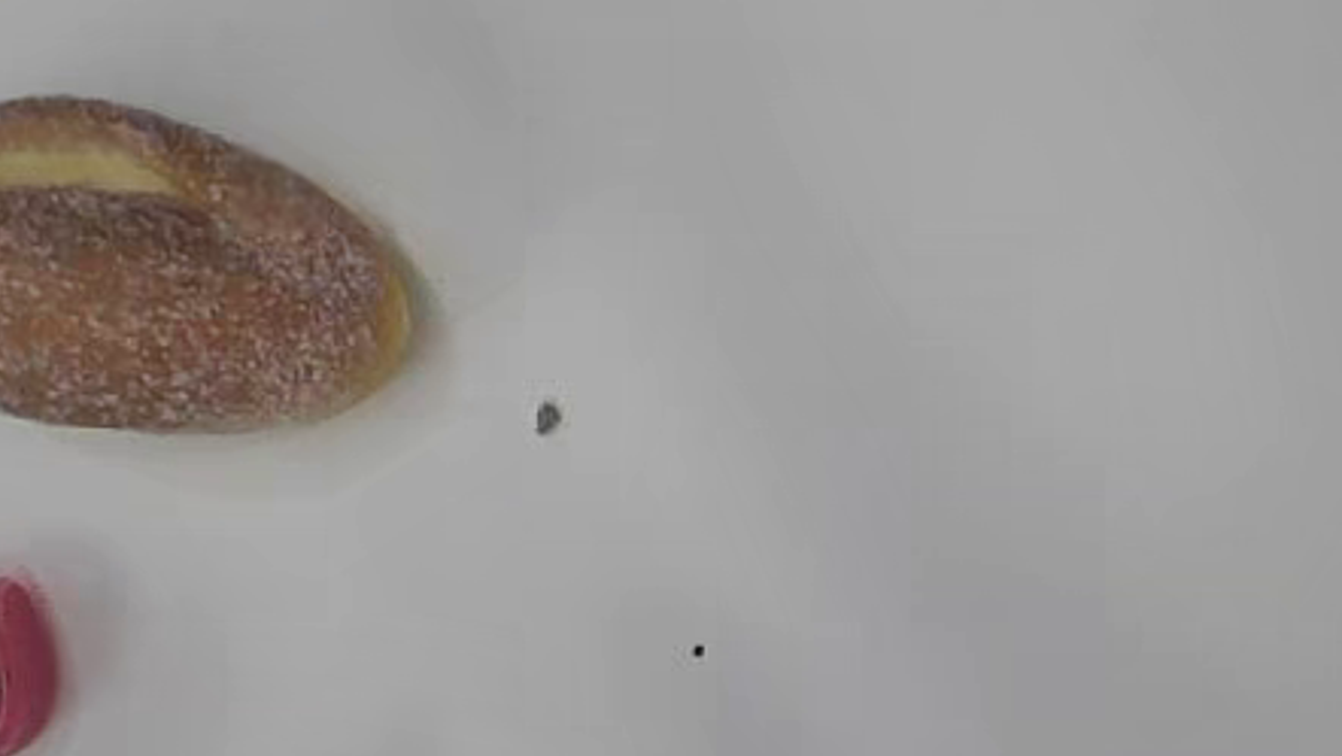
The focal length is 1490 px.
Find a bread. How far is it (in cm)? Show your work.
Position in the image: (74, 262)
Opposite edges: (107, 425), (139, 111)
Size in the image = √((139 - 107)² + (425 - 111)²) = 316 px
Physical size ≈ 5.8 cm
Distance from the camera = focal length · physical size / size in the image = 1490 · 5.8 / 316 = 27.3 cm
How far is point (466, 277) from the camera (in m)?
0.319
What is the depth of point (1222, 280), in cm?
29.6
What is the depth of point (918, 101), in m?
0.305
